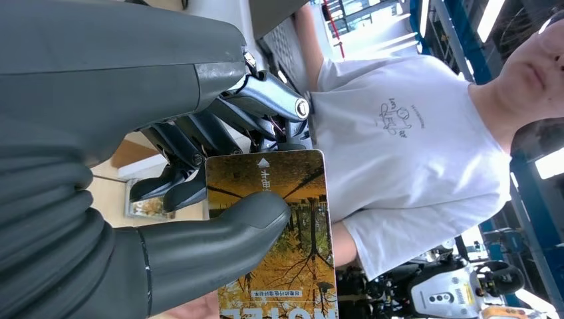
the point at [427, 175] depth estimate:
523 millimetres
